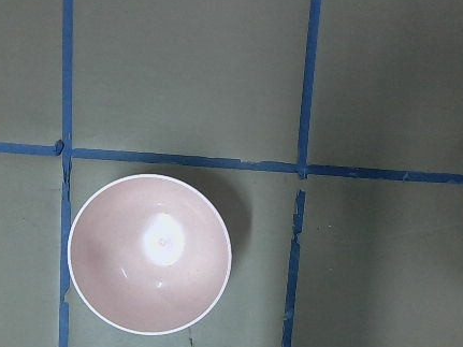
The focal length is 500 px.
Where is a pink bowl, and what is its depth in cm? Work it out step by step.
Position in the image: (148, 241)
Edges: (69, 254), (230, 254)
Apparent span = 230 - 69 = 161 px
True span ≈ 15.1 cm
Depth = focal length * true span / apparent span = 500 * 15.1 / 161 = 46.9 cm
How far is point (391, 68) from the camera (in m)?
0.487
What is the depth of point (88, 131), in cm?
50.4
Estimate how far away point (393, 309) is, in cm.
52.8
